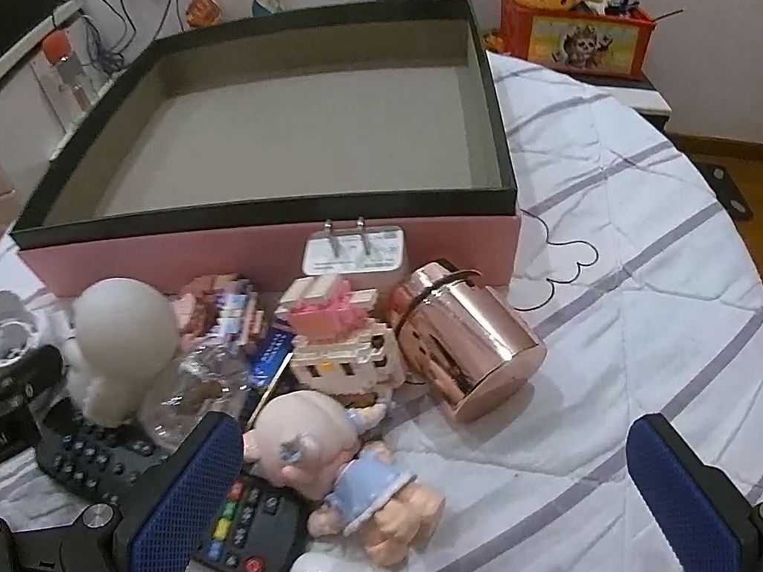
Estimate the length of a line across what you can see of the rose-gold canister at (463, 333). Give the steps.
True size ≈ 4.1 cm
Edges: (420, 374), (499, 301)
Size in the image = √((499 − 420)² + (374 − 301)²) = 108 px
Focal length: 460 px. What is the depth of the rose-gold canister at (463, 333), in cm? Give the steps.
Distance from the camera = focal length × true size / size in the image = 460 × 4.1 / 108 = 17.5 cm
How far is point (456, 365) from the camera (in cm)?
16.2
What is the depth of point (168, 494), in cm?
7.0
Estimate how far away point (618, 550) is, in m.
0.145
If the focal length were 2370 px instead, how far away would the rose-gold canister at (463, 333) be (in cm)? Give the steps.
Distance from the camera = focal length × true size / size in the image = 2370 × 4.1 / 108 = 90.0 cm
